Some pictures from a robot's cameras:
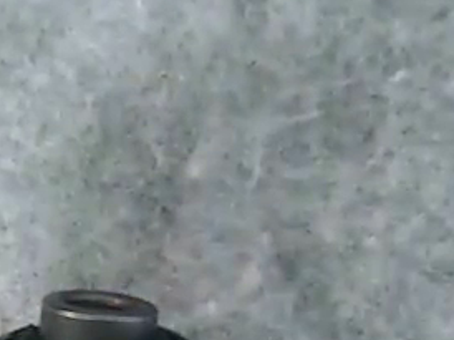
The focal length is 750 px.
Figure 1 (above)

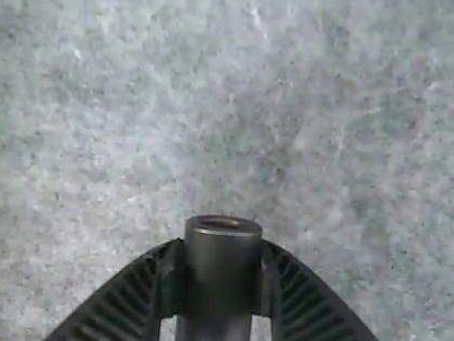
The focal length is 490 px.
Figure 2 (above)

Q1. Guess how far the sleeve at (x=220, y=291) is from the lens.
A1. 12 cm

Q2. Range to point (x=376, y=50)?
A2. 13 cm

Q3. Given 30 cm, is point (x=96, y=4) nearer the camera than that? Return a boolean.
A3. True

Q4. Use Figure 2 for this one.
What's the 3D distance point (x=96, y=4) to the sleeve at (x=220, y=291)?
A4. 8 cm

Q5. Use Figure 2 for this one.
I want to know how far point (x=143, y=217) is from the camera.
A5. 14 cm

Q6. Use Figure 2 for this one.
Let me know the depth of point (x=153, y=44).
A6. 14 cm

